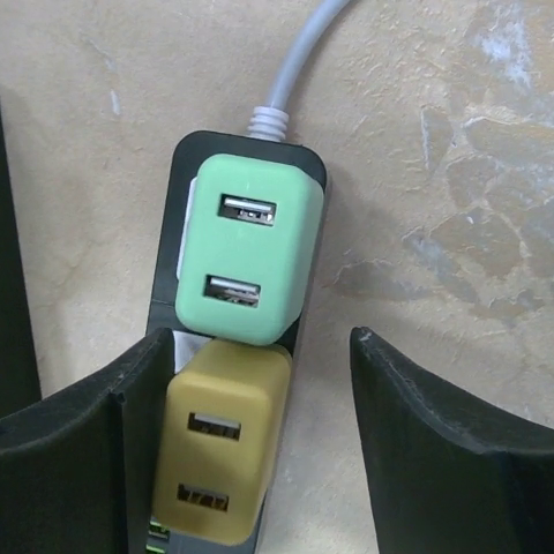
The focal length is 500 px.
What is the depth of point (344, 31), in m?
0.172
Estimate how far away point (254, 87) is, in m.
0.179
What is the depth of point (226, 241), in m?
0.108
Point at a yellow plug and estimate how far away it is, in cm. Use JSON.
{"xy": [222, 456], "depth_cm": 11.3}
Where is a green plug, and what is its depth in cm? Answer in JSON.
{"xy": [242, 248], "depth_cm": 10.8}
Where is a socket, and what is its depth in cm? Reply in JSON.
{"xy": [299, 178], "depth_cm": 10.6}
